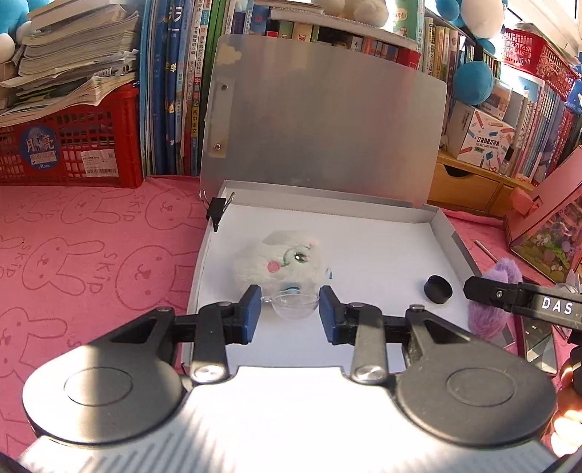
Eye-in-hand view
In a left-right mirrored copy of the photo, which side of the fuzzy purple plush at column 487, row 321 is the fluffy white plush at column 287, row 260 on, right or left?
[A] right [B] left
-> [A] right
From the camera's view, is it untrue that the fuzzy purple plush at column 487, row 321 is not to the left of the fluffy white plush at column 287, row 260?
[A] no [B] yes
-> [A] no
